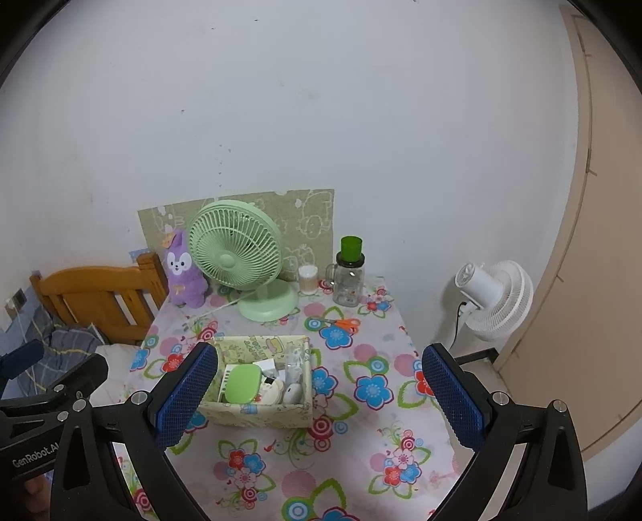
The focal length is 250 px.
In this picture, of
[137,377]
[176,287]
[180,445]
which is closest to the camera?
[180,445]

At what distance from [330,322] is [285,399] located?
0.263m

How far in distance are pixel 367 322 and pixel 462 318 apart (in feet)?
1.303

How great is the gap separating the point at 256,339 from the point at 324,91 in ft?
1.945

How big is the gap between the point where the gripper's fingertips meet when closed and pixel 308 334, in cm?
47.7

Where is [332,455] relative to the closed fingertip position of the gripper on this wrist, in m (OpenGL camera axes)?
(0.021, -0.278, -0.217)

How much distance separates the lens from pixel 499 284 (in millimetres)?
654

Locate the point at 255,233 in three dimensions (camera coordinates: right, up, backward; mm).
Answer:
(-119, 76, -451)

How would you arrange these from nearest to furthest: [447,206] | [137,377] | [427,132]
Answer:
[137,377] → [427,132] → [447,206]

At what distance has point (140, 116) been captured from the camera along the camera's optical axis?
0.437 m

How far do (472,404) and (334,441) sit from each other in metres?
0.398

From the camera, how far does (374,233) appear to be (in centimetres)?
72.3

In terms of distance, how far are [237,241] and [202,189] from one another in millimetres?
279

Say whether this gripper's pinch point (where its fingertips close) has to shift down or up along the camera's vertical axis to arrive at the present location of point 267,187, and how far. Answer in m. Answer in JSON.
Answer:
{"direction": "up", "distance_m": 0.268}

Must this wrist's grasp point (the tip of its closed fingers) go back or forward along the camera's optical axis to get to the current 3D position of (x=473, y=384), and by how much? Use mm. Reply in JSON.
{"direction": "back", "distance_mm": 56}

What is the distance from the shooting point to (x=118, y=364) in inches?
20.75

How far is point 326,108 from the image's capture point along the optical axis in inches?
20.21

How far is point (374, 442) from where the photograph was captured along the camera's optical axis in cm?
36.3

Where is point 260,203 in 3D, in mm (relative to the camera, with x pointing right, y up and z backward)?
(-161, 193, -642)

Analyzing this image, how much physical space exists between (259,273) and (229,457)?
375mm

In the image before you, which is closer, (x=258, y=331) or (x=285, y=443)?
(x=285, y=443)

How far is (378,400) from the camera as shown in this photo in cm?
43.8

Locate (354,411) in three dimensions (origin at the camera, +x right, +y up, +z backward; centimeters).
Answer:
(6.8, -26.3, -42.0)

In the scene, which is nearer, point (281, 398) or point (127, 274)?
point (281, 398)

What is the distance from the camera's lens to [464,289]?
2.247ft

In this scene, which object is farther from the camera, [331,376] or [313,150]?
[313,150]

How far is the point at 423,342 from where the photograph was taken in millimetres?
1050
